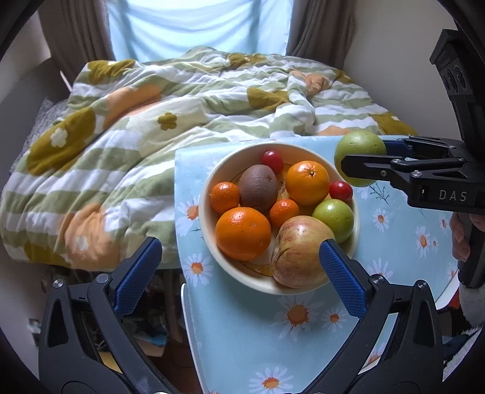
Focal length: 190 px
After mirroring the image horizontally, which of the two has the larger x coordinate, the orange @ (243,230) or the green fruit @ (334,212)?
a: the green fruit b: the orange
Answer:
b
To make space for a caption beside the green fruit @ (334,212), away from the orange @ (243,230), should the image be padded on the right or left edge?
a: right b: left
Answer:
a
